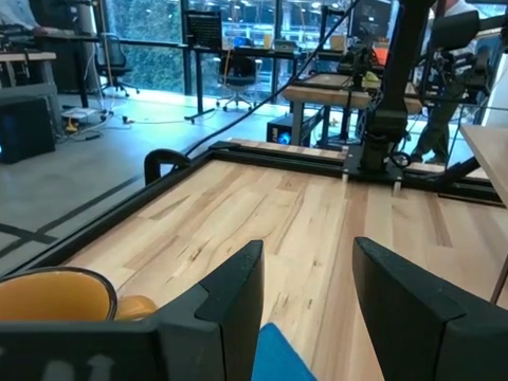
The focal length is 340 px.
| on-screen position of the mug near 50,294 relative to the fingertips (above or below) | below |
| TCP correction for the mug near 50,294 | left 18.8cm; down 11.1cm |
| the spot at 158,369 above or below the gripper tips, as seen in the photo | below |
